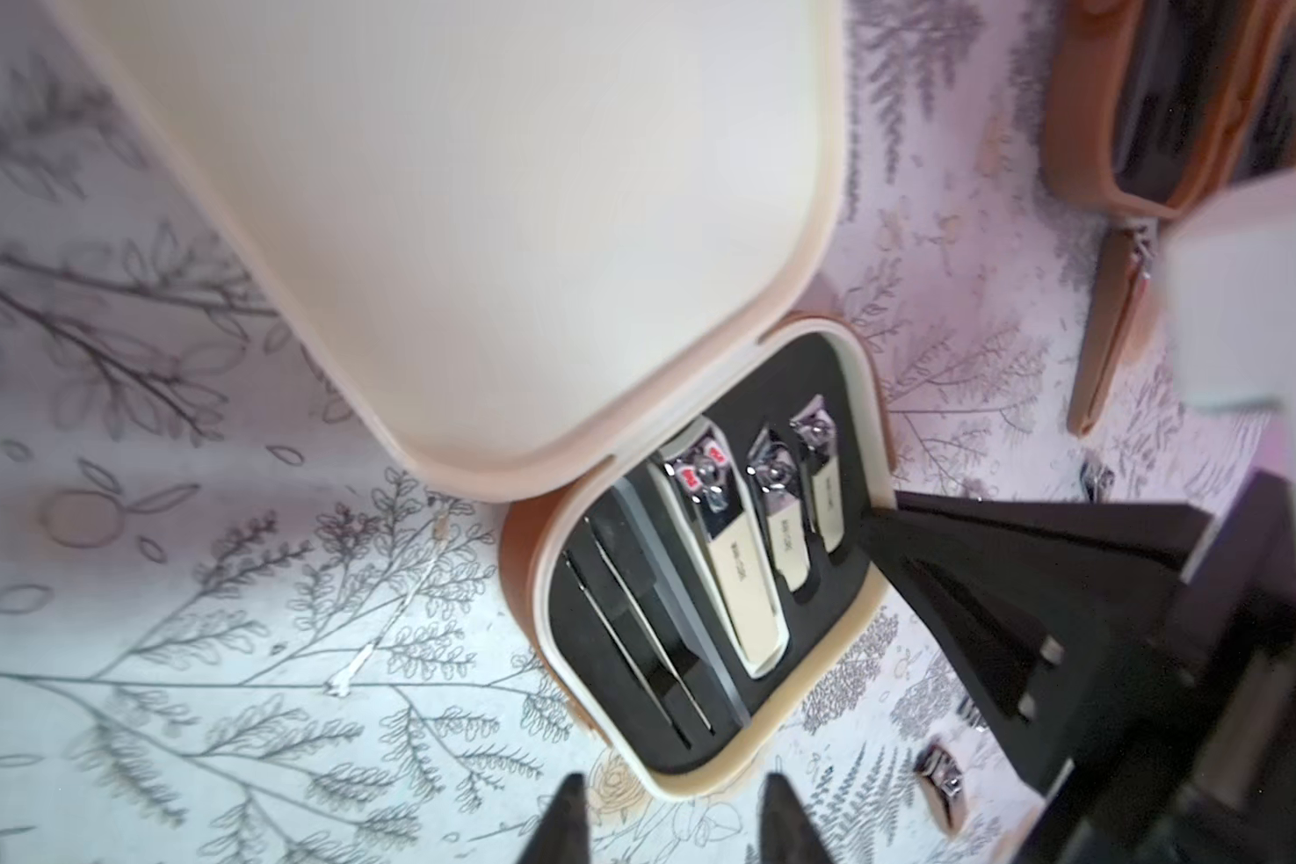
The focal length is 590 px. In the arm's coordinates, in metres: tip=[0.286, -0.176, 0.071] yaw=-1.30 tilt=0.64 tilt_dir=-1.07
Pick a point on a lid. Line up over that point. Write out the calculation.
Lid: at (500, 131)
Where the gripper would land: (566, 650)
Error right in the image ~ -0.007 m
Error up in the image ~ 0.093 m
Image right, in the arm's axes = (cos(yaw), sin(yaw)) = (cos(-1.30), sin(-1.30)) = (0.267, -0.964)
Image up, in the arm's axes = (-sin(yaw), cos(yaw)) = (0.964, 0.267)
Move = error right * image right + error up * image up = -0.007 * (0.267, -0.964) + 0.093 * (0.964, 0.267) = (0.088, 0.032) m
Target = tip + move = (0.286, -0.176) + (0.088, 0.032) = (0.374, -0.144) m
Length of the move = sqrt(0.088**2 + 0.032**2) = 0.094 m
Lined up to begin with (within 0.02 m)? 0.094 >= 0.02, so no
